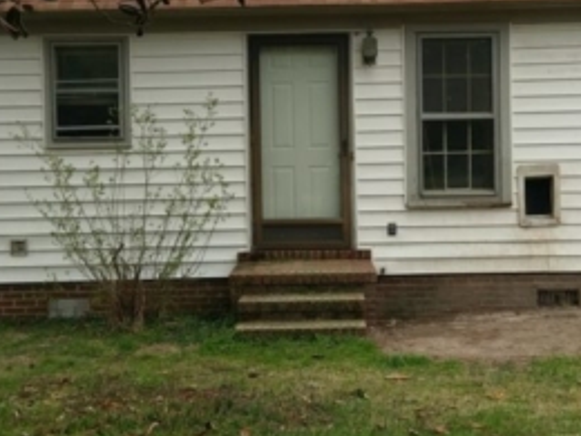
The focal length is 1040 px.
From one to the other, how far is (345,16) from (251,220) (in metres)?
2.07

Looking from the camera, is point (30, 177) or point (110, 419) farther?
point (30, 177)

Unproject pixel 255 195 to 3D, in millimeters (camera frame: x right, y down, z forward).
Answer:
(-322, -213, 9746)

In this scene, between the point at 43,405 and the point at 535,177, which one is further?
the point at 535,177

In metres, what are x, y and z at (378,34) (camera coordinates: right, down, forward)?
(0.82, -1.70, 9.52)

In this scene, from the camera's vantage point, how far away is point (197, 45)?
9568mm

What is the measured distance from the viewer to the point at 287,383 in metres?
6.93

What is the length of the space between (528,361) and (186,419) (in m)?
2.74

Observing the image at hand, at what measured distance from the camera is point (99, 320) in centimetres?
952

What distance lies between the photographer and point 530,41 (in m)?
9.43

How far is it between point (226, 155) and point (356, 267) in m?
1.62

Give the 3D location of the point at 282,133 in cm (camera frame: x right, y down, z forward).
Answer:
(-7, -80, 978)

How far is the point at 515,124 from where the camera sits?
9.49 meters

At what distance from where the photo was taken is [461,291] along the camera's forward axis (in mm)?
9554

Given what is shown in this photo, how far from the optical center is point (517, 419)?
5889mm

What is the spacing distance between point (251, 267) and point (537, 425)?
13.3ft

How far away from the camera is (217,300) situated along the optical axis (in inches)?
380

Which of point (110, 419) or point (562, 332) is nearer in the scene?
point (110, 419)

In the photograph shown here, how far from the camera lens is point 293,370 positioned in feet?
24.3

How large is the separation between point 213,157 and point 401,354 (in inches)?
112

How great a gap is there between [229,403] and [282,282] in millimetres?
2772
